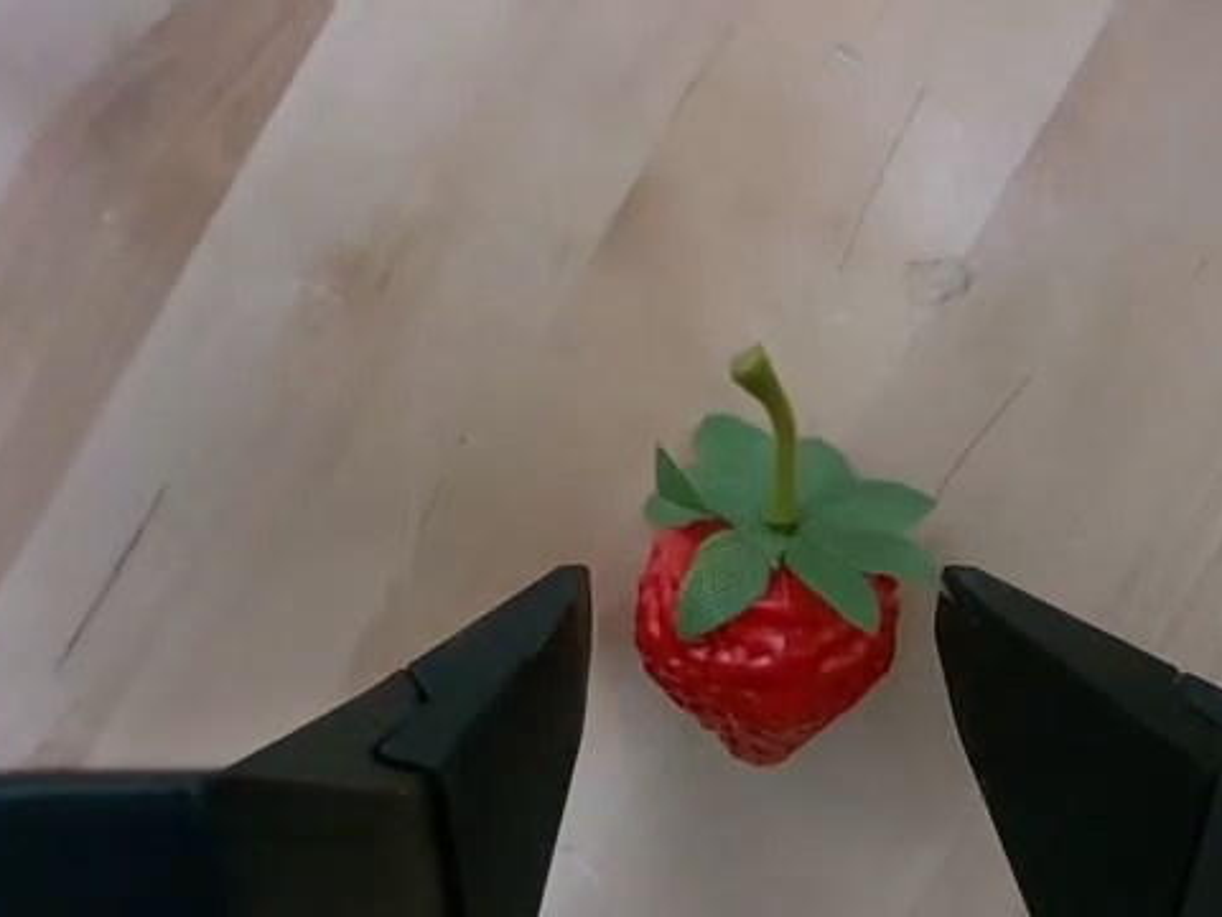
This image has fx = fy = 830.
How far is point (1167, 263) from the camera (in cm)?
11.8
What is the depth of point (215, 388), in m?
0.107
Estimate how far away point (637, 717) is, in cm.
11.6
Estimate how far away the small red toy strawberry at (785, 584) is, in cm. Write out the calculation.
Actual span ≈ 3.7 cm
Opposite edges: (657, 471), (884, 671)
Span in the image = √((884 - 657)² + (671 - 471)²) = 303 px
Depth = focal length × actual span / span in the image = 830 × 3.7 / 303 = 10.1 cm
